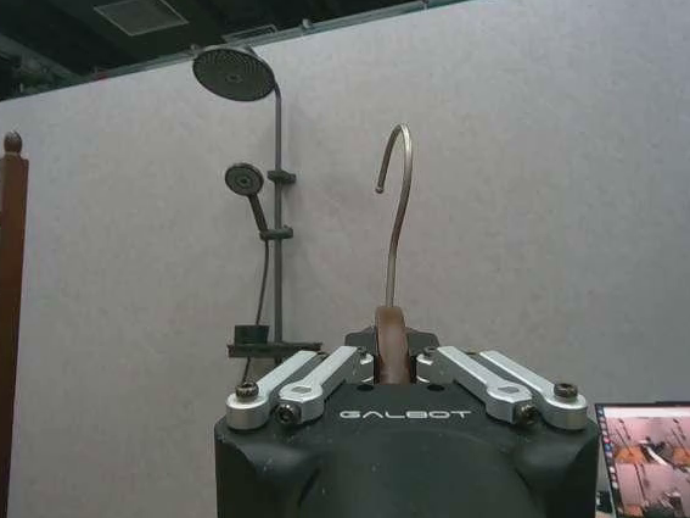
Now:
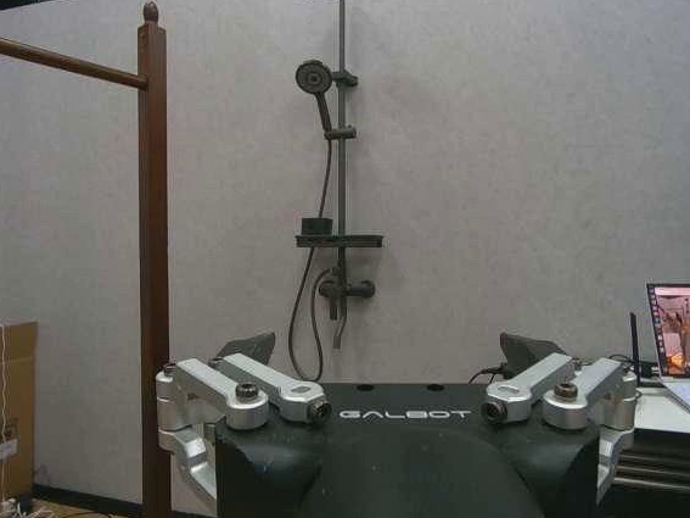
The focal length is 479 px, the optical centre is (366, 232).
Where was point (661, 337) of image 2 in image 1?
[613, 468]
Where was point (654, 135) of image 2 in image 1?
[597, 232]
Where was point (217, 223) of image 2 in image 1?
[154, 327]
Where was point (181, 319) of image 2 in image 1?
[114, 434]
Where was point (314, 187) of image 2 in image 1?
[253, 289]
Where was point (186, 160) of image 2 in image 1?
[125, 260]
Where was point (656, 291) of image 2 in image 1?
[605, 413]
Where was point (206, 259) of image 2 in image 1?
[141, 366]
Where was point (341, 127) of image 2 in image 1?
[277, 227]
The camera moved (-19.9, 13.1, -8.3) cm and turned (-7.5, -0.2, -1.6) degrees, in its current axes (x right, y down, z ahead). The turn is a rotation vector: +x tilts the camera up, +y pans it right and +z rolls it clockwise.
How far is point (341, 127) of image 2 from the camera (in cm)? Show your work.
Same point in image 1: (277, 227)
Lens distortion: small
Corrected for the turn = (277, 227) rotated by (7.5, 0.2, 1.6) degrees = (279, 161)
Shift in x = 279 - 341 = -62 px
Pixels from centre = 279 - 366 = -87 px
Depth = (focal length × move right - pixels from centre × move ahead) / shift = (479 × (-19.9) - (-87) × (-8.3)) / (-62) = (-9532.1 - 722.1) / (-62) = -10254.2 / (-62) = 165.4 cm
